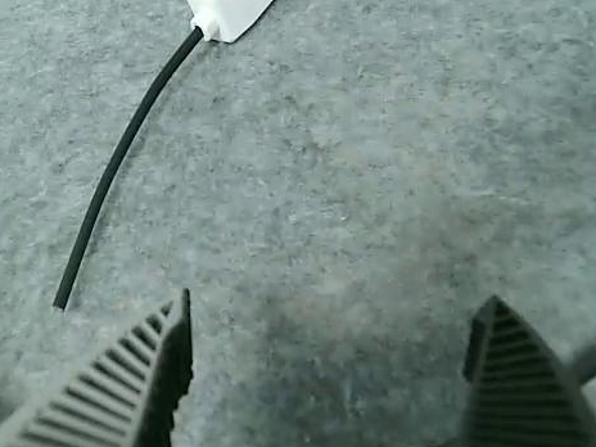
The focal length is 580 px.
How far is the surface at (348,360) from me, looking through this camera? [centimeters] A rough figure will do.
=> It's roughly 18 cm from the lens.
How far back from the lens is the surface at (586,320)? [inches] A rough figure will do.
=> 7 in.
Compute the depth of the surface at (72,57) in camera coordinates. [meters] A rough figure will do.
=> 0.27 m from the camera.
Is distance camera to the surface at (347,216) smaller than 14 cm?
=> No.
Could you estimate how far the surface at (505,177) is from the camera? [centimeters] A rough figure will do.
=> 21 cm from the camera.
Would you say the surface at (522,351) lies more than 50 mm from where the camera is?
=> Yes.
